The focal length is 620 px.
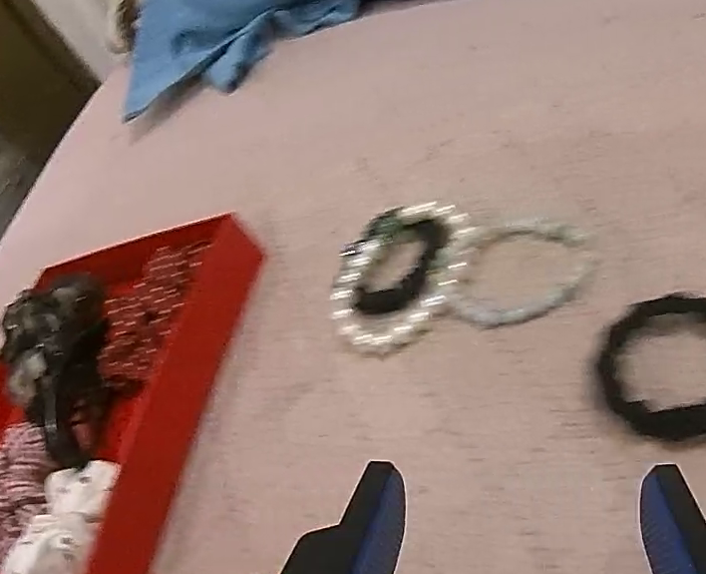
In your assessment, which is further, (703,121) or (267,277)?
(267,277)

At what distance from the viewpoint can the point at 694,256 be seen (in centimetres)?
20.4

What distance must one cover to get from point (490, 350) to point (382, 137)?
0.594 ft

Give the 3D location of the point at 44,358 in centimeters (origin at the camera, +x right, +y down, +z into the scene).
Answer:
(-21.1, 4.3, 37.2)

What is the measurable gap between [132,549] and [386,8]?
1.512 ft

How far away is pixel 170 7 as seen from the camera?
64.5cm

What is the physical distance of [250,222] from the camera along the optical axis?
0.39 metres

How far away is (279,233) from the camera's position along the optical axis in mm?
360

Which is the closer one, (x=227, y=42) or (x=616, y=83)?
(x=616, y=83)

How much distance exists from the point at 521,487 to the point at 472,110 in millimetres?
222

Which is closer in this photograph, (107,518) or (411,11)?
(107,518)

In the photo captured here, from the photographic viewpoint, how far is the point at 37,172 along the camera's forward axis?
1168mm

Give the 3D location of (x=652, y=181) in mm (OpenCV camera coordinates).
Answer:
(125, -47, 235)

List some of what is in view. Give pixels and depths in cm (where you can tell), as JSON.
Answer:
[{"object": "pearl-and-black bracelet", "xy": [397, 284]}, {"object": "black bracelet", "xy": [676, 368]}, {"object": "clear bead bracelet", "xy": [527, 274]}, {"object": "tray", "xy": [202, 348], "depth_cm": 30.4}]

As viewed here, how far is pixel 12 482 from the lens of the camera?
30.4 cm

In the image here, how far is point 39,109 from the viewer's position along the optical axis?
45.48 inches

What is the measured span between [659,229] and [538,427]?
9.5 cm

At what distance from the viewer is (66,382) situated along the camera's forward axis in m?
0.33
